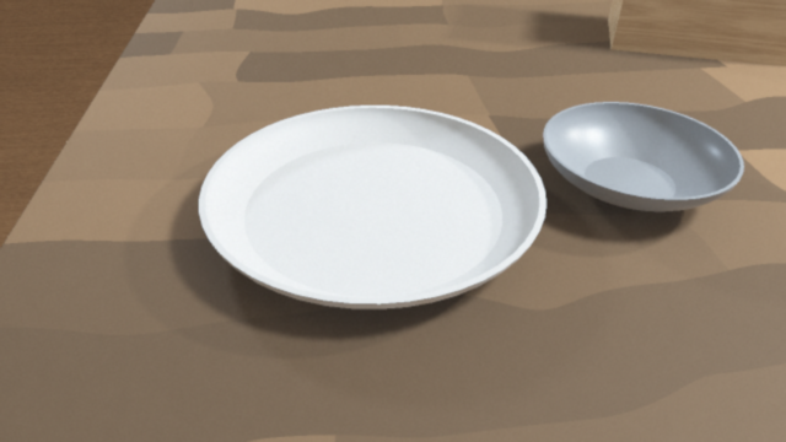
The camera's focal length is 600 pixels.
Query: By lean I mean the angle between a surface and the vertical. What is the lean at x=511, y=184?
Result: 55°
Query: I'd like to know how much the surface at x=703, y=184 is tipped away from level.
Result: 33°
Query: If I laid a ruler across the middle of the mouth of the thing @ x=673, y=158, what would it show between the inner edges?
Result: 0.081 m
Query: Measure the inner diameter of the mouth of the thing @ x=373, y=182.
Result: 0.136 m
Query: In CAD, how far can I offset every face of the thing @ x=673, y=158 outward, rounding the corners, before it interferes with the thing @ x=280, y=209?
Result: 0.008 m
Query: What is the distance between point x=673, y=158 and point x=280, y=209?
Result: 0.185 m
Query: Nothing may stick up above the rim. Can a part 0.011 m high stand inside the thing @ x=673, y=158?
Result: yes
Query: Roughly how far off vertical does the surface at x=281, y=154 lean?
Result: 59°
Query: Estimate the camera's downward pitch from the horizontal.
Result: 37°
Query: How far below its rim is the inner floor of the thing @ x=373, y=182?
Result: 0.012 m
